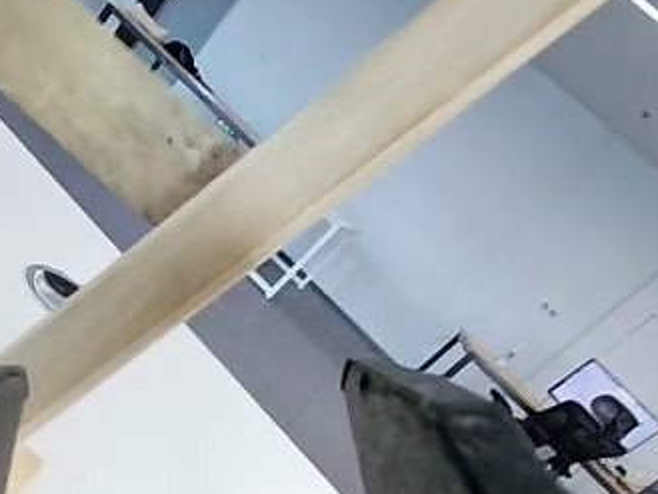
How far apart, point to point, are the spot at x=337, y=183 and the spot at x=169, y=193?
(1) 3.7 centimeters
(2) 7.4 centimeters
(1) 3.7 centimeters
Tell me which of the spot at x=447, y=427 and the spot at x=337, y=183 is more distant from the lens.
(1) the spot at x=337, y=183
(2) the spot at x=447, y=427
(1) the spot at x=337, y=183
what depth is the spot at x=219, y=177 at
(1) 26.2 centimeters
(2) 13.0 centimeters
(2) 13.0 centimeters
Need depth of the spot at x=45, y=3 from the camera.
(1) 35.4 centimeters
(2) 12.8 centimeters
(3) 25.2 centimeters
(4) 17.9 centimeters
(2) 12.8 centimeters
